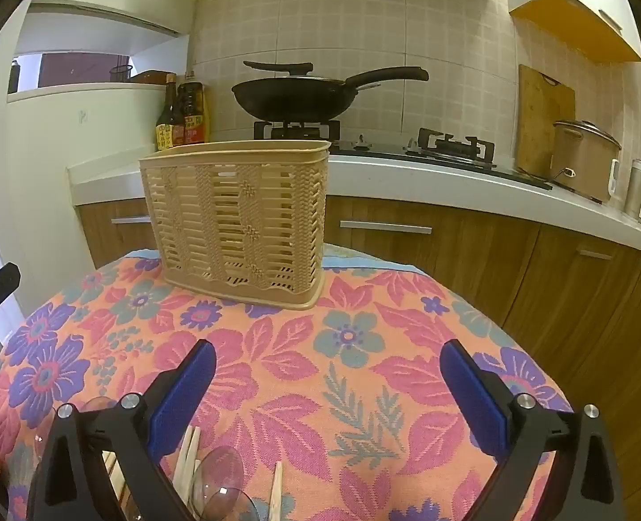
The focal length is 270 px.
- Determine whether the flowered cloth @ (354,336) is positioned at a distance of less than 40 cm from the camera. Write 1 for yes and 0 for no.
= 1
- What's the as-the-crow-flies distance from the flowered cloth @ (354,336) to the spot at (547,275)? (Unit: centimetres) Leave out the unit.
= 47.7
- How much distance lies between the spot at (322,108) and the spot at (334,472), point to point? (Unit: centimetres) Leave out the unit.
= 62.6
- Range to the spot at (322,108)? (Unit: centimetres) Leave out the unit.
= 54.3
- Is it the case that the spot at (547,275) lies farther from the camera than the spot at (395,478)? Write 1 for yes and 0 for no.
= 1
